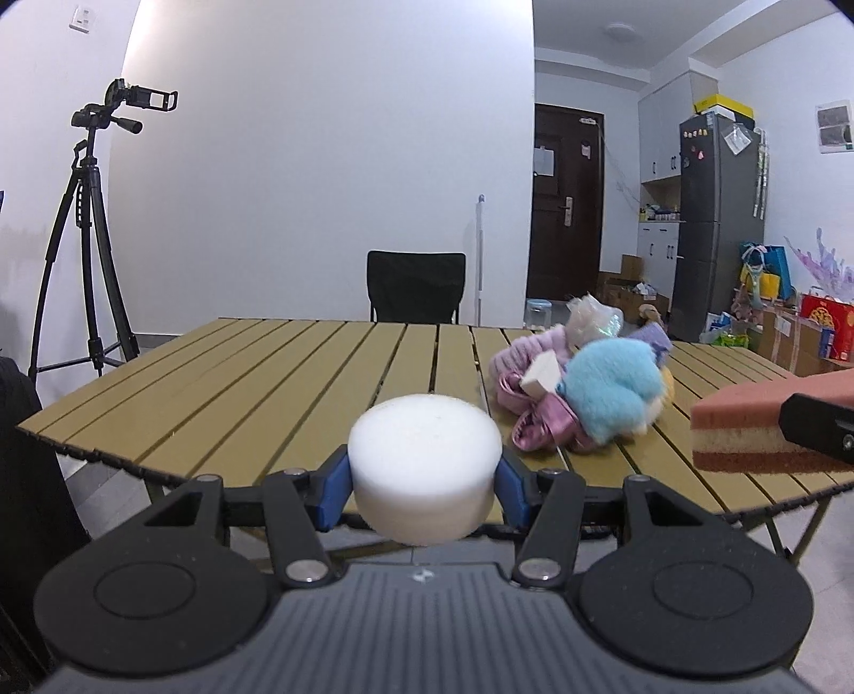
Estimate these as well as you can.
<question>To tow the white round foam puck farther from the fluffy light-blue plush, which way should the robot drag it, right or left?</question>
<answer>left</answer>
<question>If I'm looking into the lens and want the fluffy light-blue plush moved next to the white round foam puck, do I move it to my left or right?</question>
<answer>right</answer>
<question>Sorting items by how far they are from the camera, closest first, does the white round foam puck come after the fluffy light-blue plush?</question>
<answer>no</answer>
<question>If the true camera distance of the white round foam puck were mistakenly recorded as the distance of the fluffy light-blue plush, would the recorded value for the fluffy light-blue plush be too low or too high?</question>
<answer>too low</answer>
